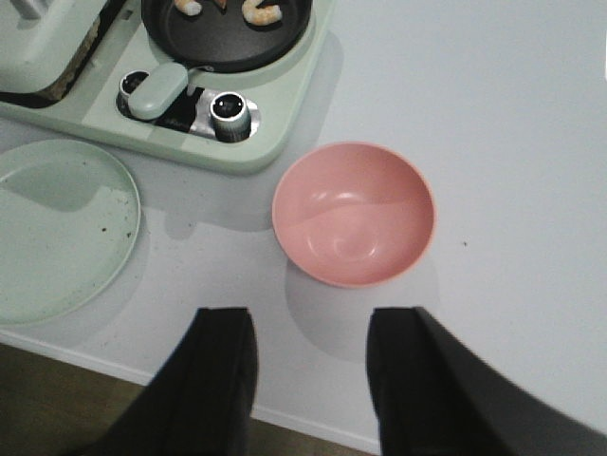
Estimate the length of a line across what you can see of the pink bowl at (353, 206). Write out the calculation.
Actual size: about 13.3 cm
Edges: (272, 215), (434, 215)
Size in the image = 434 - 272 = 162 px
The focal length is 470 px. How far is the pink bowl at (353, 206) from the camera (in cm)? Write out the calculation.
Distance = focal length * actual size / size in the image = 470 * 13.3 / 162 = 38.6 cm
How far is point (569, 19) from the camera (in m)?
0.537
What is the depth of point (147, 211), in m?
0.449
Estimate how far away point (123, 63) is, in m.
0.450
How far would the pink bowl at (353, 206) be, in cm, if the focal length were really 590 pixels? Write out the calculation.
Distance = focal length * actual size / size in the image = 590 * 13.3 / 162 = 48.4 cm
